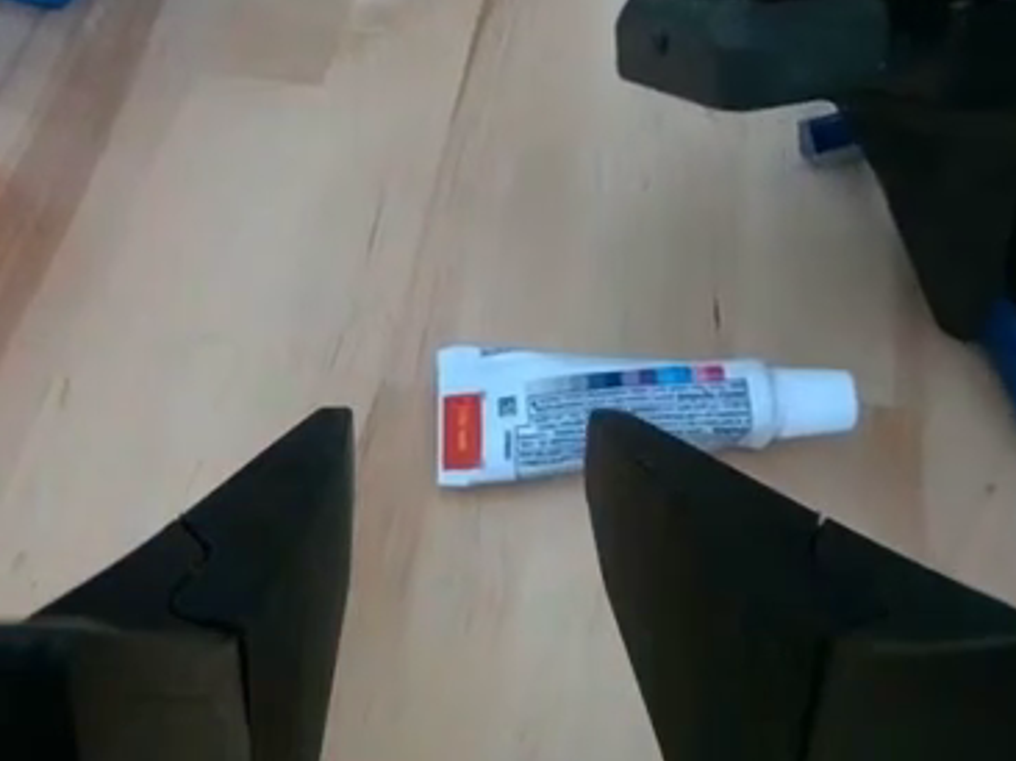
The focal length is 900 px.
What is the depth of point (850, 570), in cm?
6.5
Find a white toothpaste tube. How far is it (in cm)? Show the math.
Location: (517, 398)
Endpoints: (439, 416), (856, 416)
Span in pixels = 856 - 439 = 417 px
Actual span ≈ 10.1 cm
Distance from the camera = focal length · actual span / span in pixels = 900 · 10.1 / 417 = 21.8 cm
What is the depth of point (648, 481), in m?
0.085
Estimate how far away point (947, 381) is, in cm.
23.3
